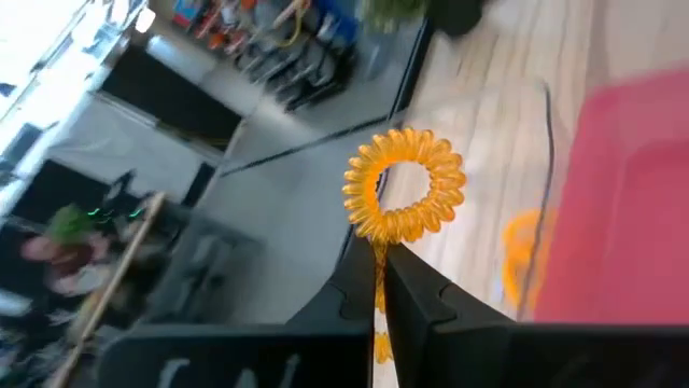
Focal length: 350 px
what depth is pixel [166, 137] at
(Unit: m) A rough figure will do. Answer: 3.9 m
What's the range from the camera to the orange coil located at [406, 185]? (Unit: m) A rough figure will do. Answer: 0.5 m
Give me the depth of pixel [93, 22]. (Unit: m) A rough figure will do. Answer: 3.5 m
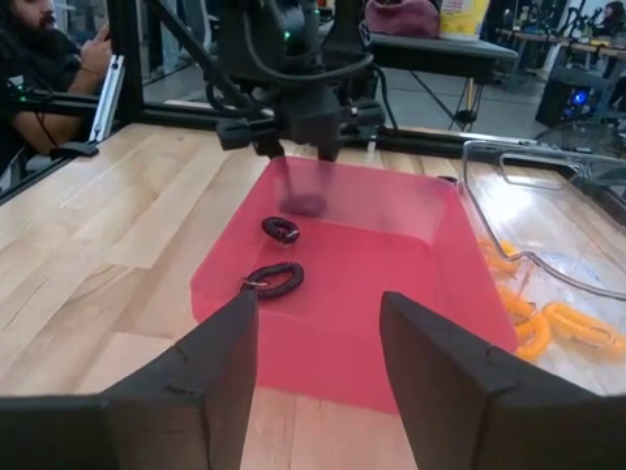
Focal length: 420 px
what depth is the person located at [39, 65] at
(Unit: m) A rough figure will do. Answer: 0.7 m
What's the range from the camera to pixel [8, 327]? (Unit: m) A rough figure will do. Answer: 0.3 m
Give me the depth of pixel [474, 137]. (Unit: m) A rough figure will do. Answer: 0.8 m
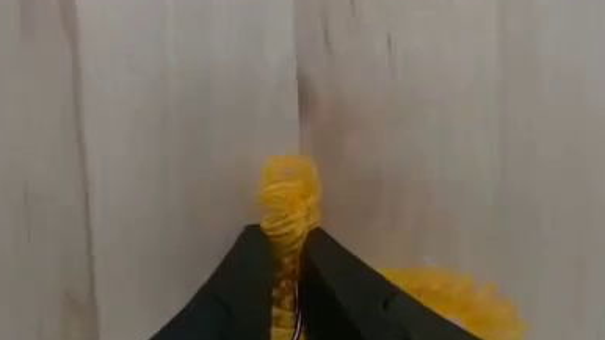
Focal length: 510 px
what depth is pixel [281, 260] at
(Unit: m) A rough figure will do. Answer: 0.1 m
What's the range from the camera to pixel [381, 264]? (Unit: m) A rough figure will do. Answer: 0.1 m
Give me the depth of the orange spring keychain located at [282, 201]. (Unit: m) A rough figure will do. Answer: 0.1 m
